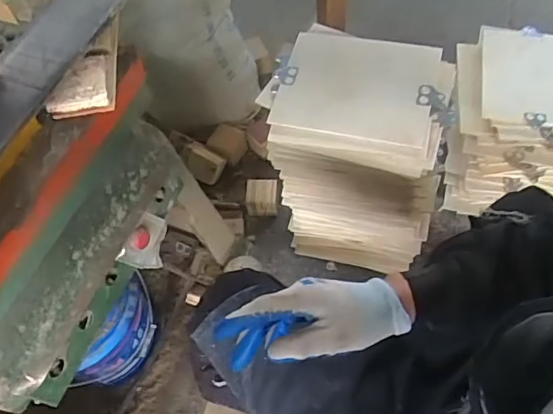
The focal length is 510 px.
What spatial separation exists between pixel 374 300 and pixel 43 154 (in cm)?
45.2

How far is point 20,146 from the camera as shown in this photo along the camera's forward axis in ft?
2.121

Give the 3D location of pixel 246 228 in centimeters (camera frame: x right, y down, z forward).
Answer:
(-8.9, 6.3, 152.0)

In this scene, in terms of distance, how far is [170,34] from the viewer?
1457 mm

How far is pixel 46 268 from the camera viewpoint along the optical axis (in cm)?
67.0

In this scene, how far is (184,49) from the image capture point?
60.17 inches

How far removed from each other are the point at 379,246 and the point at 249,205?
0.393 meters

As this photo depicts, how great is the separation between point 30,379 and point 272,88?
0.706 metres

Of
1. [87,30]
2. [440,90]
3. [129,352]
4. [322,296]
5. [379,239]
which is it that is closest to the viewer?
[322,296]

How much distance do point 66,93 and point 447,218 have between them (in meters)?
1.124

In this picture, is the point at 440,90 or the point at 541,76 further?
the point at 541,76

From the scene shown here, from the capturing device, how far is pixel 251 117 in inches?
66.75

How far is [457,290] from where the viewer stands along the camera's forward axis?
502 millimetres

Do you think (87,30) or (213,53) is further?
(213,53)

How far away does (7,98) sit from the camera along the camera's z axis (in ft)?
2.024

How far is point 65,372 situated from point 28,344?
7.3 centimetres

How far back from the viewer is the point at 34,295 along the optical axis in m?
0.658

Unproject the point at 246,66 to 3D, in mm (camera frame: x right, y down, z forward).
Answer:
(-97, -452, 1654)

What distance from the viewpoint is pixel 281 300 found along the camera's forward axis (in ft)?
1.548

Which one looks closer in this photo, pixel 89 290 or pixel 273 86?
pixel 89 290

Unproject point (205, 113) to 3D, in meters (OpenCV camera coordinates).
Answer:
(-0.226, -0.297, 1.629)

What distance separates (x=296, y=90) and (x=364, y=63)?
153 mm

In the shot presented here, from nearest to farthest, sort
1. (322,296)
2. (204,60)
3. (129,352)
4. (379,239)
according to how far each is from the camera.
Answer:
1. (322,296)
2. (129,352)
3. (379,239)
4. (204,60)
